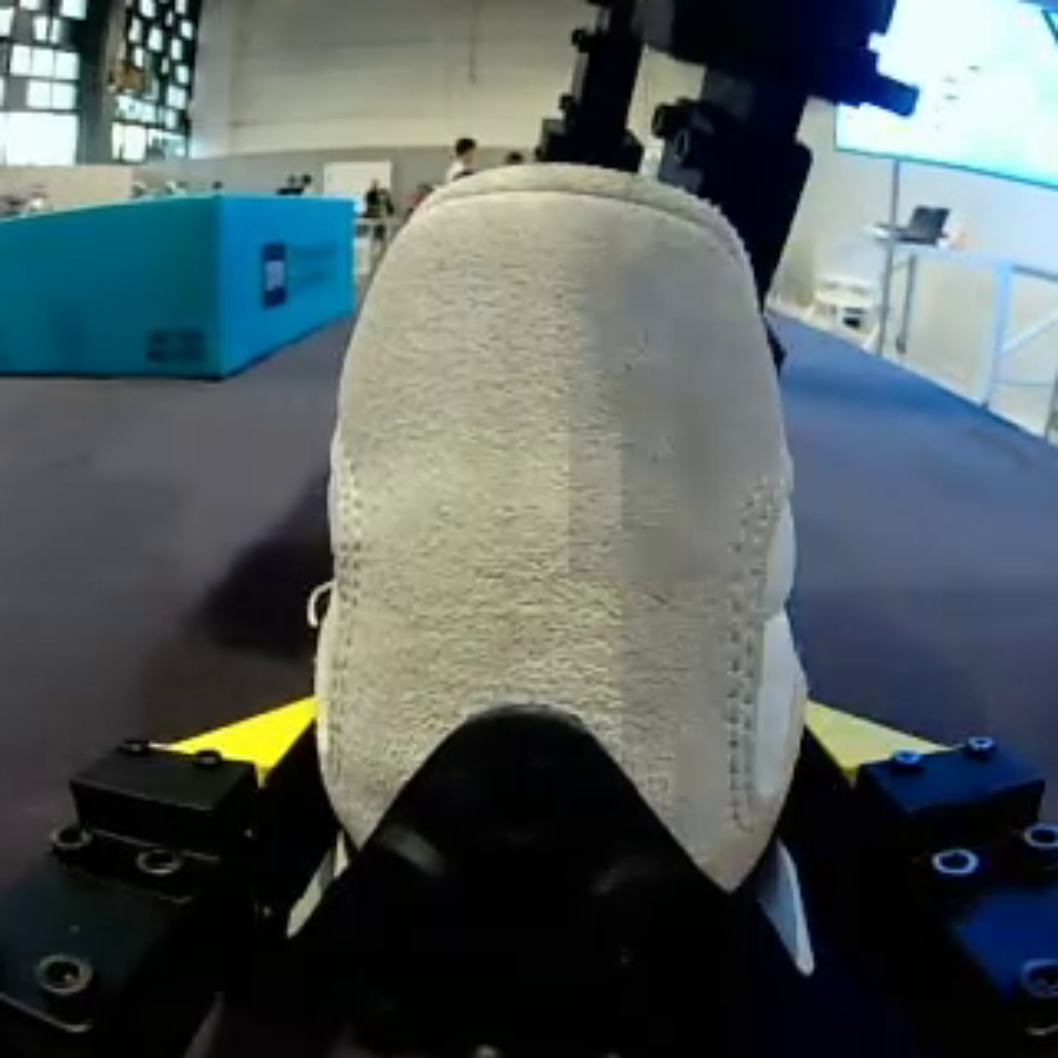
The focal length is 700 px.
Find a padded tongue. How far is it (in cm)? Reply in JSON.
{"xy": [563, 537], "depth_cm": 8.3}
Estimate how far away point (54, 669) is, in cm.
16.0
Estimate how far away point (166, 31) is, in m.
5.624
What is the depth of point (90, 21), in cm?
480.4
